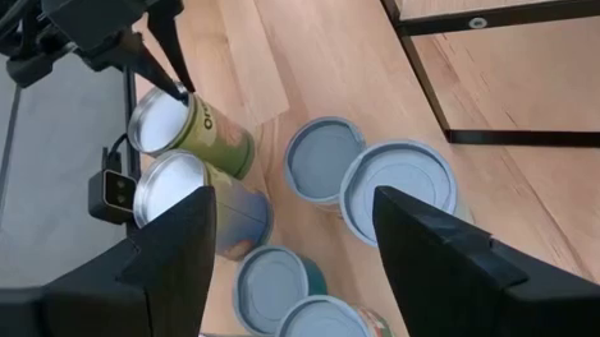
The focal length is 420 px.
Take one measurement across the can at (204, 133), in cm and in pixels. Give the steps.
Physical span ≈ 11.6 cm
Endpoints: (132, 114), (253, 146)
Span in pixels = sqrt((253 - 132)^2 + (146 - 114)^2) = 125 px
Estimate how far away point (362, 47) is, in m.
0.39
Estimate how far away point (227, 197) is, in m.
0.31
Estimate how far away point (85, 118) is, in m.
2.11
